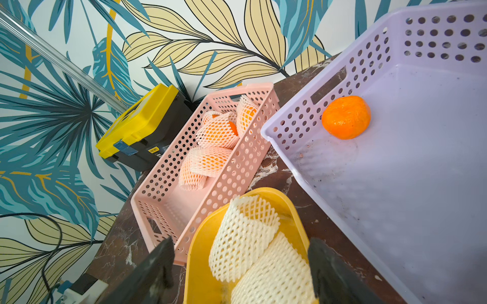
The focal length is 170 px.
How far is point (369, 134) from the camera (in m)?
0.251
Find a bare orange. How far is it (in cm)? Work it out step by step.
Location: (345, 117)
Edge pixels: (332, 102), (362, 132)
Span in the image = sqrt((362 - 332)**2 + (132 - 102)**2) = 42 px
Actual span ~ 5.9 cm
Distance = focal length * actual span / span in the image = 170 * 5.9 / 42 = 23.9 cm
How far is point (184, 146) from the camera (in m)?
0.486
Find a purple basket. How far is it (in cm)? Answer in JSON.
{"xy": [421, 184], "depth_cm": 18.8}
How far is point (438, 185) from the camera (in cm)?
18.1
